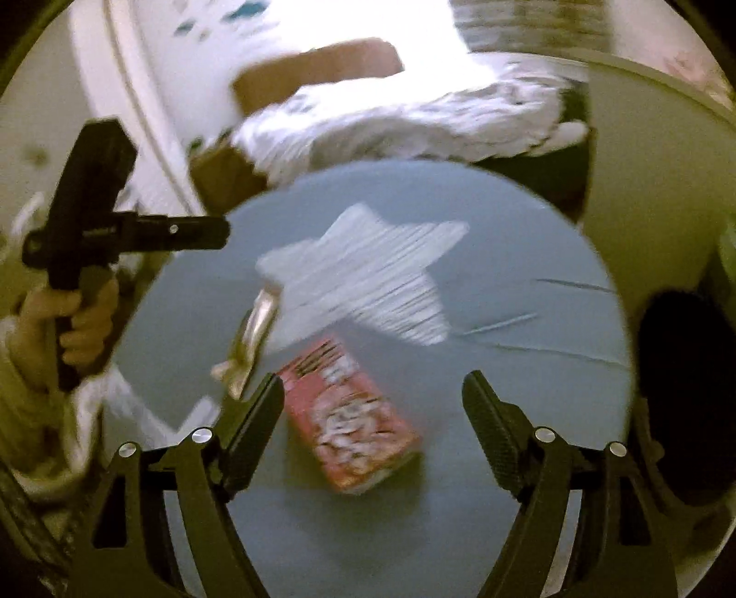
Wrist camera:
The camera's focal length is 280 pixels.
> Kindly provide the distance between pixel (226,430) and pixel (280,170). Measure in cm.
About 137.2 centimeters
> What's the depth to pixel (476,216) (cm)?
About 26.6 centimeters
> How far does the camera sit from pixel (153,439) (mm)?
About 173 millimeters
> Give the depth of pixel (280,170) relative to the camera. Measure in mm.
About 1201 millimeters
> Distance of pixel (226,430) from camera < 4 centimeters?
No
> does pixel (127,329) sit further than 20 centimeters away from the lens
Yes
